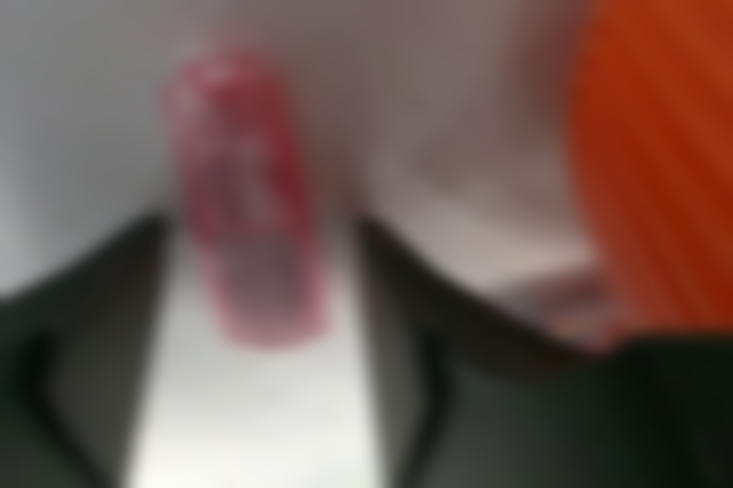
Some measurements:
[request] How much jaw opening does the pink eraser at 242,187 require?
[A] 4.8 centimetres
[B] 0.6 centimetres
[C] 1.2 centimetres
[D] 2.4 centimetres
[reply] D
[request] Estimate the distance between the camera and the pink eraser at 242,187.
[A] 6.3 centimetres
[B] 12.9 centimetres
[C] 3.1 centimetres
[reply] B
